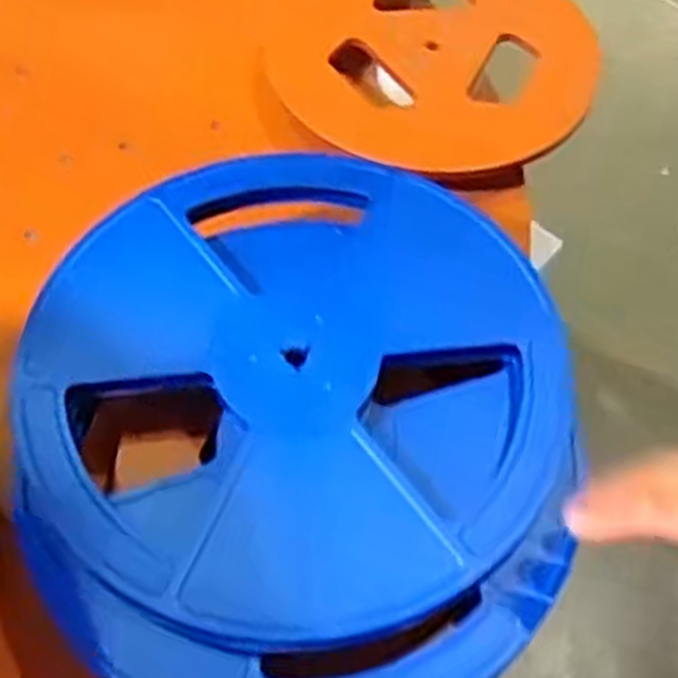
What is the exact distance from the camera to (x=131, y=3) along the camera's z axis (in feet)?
2.896

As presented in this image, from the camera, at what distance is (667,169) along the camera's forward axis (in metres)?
1.499

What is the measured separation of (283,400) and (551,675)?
2.175 feet

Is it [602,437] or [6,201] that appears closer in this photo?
[6,201]

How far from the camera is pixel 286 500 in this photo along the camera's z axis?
21.54 inches

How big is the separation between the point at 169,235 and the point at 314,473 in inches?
7.48

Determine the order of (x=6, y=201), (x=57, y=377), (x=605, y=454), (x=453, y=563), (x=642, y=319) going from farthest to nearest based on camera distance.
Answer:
(x=642, y=319) → (x=605, y=454) → (x=6, y=201) → (x=57, y=377) → (x=453, y=563)

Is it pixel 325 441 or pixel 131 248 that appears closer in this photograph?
pixel 325 441

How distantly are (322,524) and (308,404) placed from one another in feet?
0.234

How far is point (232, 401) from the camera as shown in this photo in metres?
0.574

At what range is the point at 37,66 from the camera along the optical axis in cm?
84.9

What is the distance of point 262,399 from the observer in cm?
57.3

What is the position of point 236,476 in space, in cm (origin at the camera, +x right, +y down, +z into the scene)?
(-5.8, 7.7, 55.2)

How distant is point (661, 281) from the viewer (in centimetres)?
141.4

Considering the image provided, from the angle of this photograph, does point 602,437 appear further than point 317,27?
Yes

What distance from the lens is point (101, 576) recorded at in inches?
20.33

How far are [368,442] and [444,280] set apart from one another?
0.135m

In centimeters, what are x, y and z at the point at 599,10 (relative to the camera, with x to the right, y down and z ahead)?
(46.6, -58.6, 172.2)

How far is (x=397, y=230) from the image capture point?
2.127 feet

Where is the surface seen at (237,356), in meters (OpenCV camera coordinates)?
(-0.060, 0.010, 0.587)

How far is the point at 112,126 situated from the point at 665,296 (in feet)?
2.949

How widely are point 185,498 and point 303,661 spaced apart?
108 mm

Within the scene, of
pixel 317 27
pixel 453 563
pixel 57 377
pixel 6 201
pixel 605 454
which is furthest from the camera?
pixel 605 454
